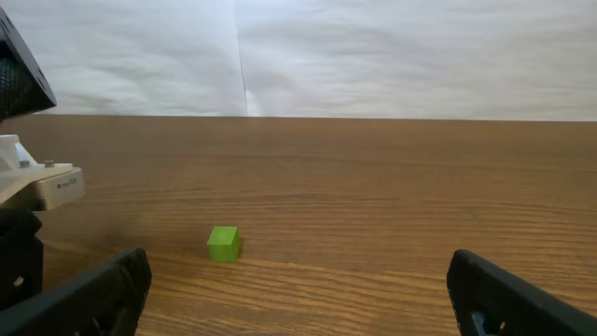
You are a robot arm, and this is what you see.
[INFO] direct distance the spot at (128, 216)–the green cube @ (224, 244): 17 centimeters
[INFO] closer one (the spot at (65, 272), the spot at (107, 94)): The spot at (65, 272)
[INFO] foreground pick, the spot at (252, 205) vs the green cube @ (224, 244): The green cube @ (224, 244)
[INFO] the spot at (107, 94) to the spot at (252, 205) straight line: 53 centimeters
